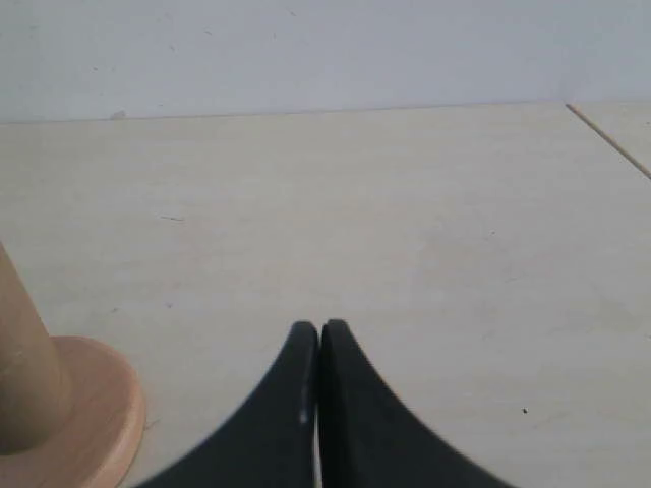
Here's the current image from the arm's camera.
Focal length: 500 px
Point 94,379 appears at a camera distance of 29 centimetres.
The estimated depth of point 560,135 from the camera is 59 centimetres.
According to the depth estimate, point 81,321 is 36 centimetres from the camera.
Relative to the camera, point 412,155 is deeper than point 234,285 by 18 centimetres.
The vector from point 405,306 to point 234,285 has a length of 13 centimetres.
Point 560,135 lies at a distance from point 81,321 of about 53 centimetres.
